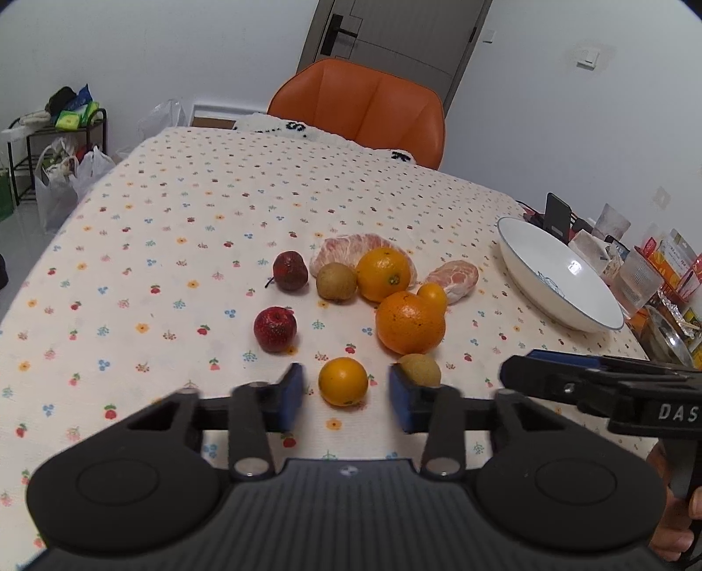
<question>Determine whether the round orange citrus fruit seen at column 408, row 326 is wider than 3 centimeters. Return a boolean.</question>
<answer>true</answer>
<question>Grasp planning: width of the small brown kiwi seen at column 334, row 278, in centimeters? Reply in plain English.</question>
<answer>Best guess: 2.7 centimeters.</answer>
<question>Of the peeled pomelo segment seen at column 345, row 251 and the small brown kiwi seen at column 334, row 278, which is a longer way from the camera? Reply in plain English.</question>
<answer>It would be the peeled pomelo segment.</answer>
